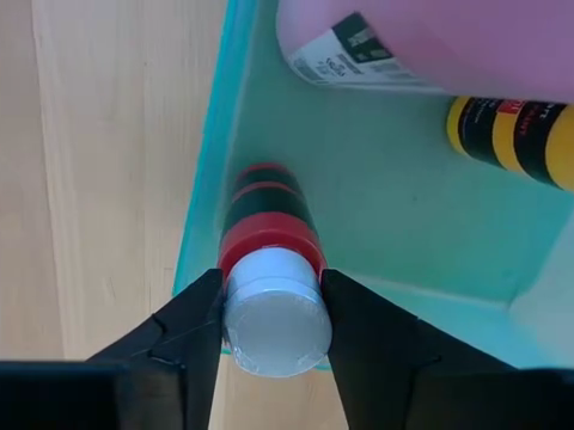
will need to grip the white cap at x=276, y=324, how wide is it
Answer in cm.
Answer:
Roughly 2.4 centimeters.
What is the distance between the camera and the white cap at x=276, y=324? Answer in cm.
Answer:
Roughly 9.1 centimeters.
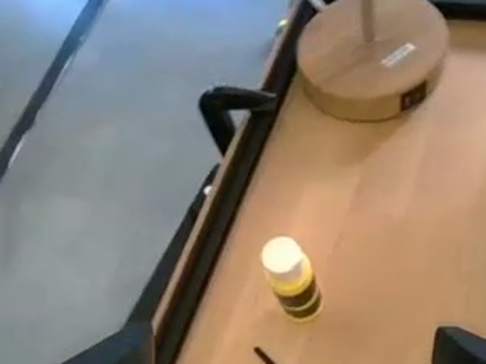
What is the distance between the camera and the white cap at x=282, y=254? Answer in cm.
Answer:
Roughly 36.8 centimeters.
